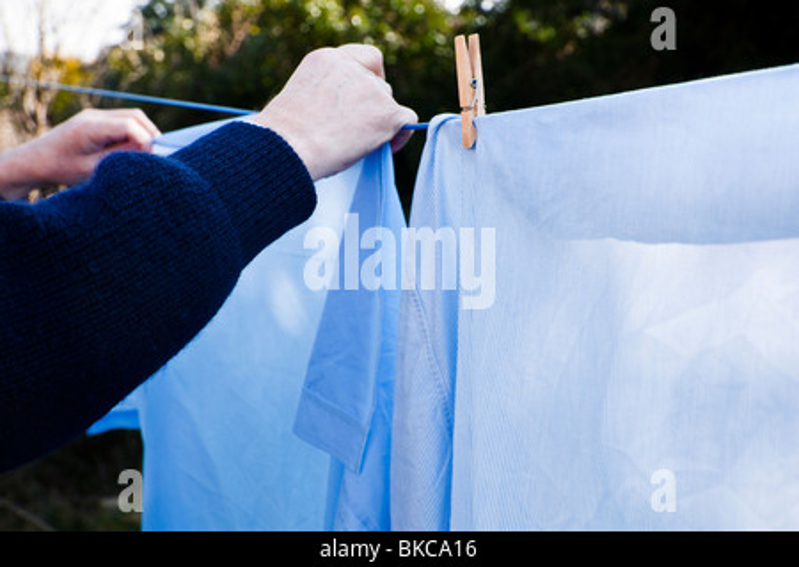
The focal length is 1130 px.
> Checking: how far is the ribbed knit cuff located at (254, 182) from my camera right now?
69.0 cm.
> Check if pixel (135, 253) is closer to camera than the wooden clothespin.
Yes.
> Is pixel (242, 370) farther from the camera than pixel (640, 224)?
Yes.
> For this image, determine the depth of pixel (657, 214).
75.4 cm.
